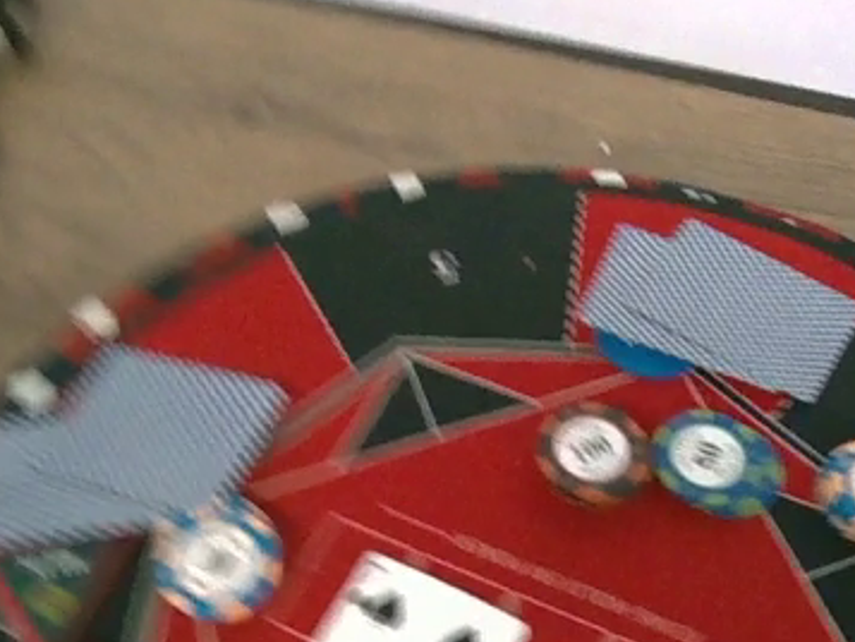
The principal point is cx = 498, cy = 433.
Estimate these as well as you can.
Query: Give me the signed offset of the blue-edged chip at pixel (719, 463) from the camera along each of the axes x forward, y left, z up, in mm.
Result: [346, -82, -11]
